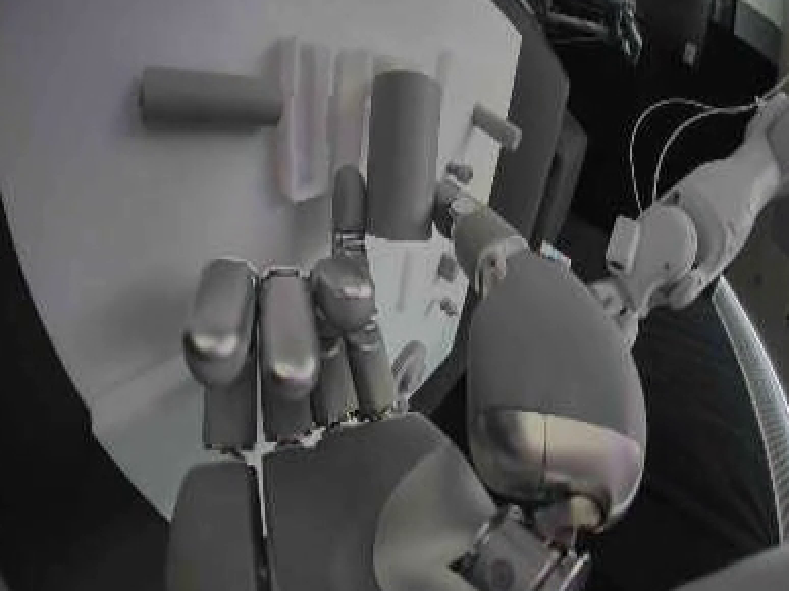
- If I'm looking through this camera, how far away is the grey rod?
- 0.070 m, roughly.
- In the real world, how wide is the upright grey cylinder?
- Something like 0.032 m.
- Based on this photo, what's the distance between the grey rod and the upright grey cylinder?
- I get 0.080 m.
